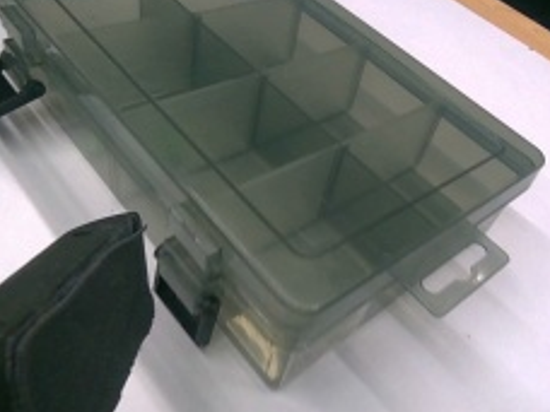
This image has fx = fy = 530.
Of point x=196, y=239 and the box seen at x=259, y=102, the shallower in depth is point x=196, y=239.
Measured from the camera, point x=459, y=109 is twenty-two centimetres away.
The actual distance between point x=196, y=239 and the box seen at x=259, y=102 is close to nine centimetres.
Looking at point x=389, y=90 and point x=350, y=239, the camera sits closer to point x=350, y=239.
